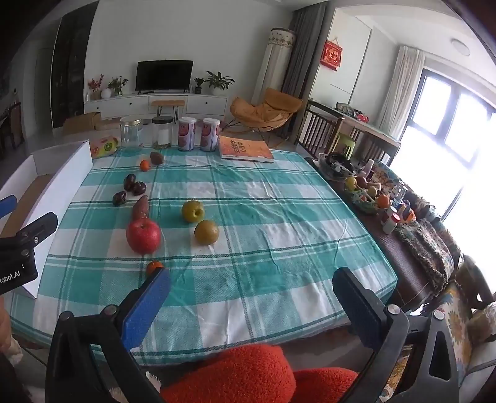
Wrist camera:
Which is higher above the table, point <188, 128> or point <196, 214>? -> point <188, 128>
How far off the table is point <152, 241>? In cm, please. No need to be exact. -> 4 centimeters
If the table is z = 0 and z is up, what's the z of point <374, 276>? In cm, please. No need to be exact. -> 0 centimeters
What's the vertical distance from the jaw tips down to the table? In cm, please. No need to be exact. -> 16 centimeters
